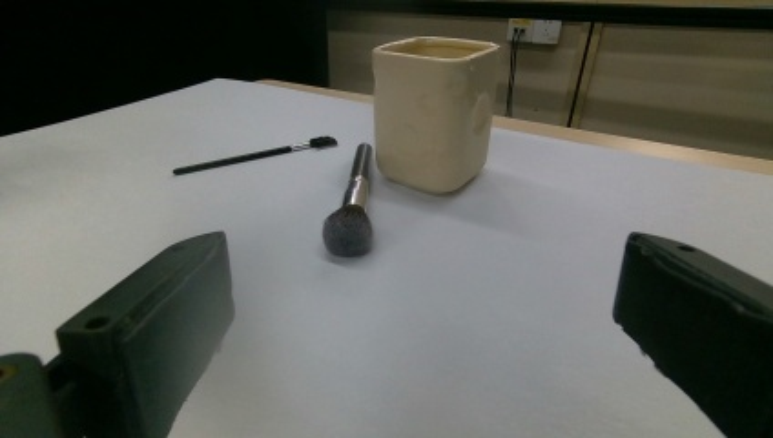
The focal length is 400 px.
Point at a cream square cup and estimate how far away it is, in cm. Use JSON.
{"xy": [434, 114], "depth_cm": 28.6}
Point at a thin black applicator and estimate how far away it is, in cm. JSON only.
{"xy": [248, 157], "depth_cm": 39.8}
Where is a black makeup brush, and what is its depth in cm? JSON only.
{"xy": [352, 208], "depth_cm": 26.9}
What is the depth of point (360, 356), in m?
0.198
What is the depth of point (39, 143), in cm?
45.3
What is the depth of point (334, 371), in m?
0.192
